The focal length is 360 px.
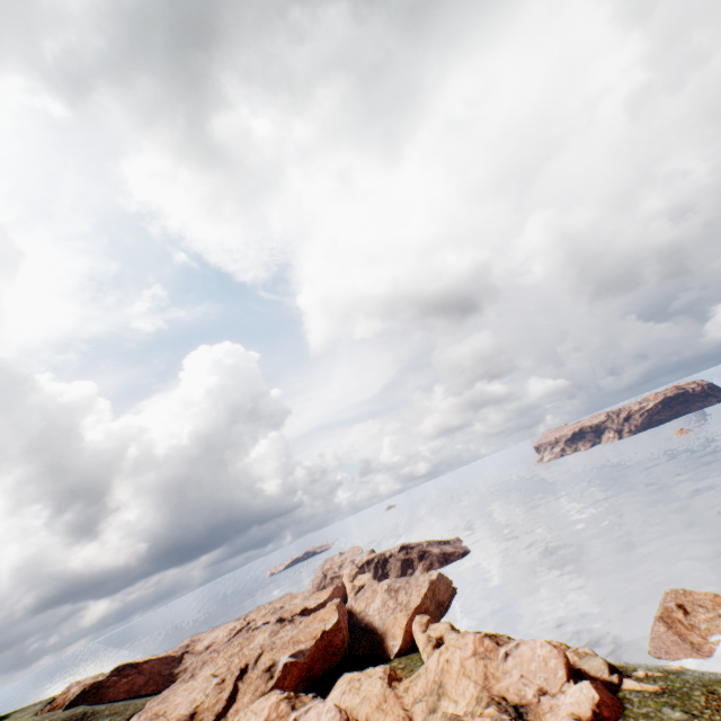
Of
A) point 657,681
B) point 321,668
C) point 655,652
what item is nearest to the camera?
point 657,681

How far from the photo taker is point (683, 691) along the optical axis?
35625mm

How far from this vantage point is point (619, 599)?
58344mm

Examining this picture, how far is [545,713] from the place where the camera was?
1383 inches

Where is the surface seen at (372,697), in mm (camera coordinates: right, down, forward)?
(1485, 42351, 45250)

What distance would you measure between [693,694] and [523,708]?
16.0m

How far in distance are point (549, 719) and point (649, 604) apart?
32.2 m

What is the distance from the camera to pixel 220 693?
194 feet

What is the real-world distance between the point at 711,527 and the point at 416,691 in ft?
210

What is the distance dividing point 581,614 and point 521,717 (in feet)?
104

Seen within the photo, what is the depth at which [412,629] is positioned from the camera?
68.2 meters

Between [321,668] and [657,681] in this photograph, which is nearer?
[657,681]

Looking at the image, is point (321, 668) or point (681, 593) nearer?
point (681, 593)

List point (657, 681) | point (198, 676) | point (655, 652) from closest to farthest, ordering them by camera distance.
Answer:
point (657, 681) < point (655, 652) < point (198, 676)

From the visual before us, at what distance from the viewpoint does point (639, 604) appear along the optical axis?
181ft

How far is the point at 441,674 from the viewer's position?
1746 inches

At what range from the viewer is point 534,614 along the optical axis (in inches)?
2542

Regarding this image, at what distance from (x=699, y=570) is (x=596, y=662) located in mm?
30056

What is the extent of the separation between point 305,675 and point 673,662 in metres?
52.7

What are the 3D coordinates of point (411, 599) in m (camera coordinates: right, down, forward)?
(11.32, 52.88, 79.62)

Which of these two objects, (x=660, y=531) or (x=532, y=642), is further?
(x=660, y=531)

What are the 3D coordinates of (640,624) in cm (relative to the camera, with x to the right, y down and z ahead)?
(3943, 3721, 5078)

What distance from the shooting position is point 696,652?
41.9 metres
